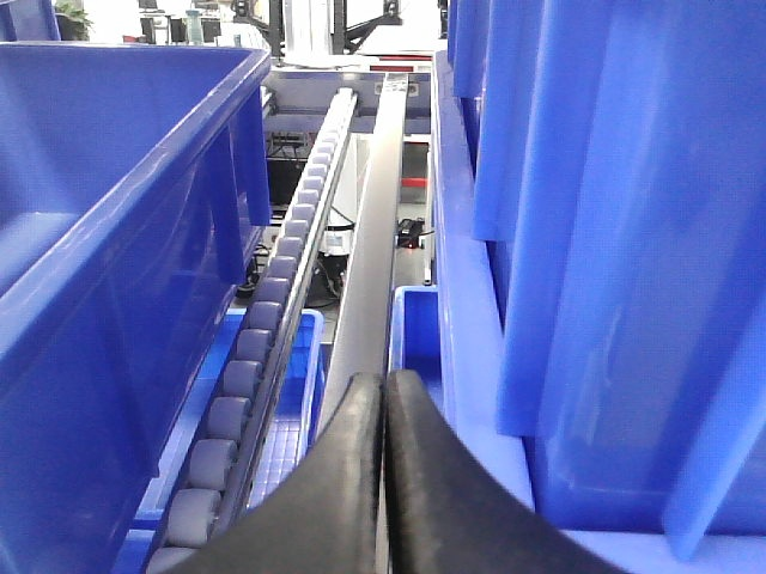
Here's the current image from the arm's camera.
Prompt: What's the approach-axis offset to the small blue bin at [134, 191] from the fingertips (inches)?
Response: Around 7.0 inches.

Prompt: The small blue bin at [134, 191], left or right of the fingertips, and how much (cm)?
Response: 11.6 centimetres left.

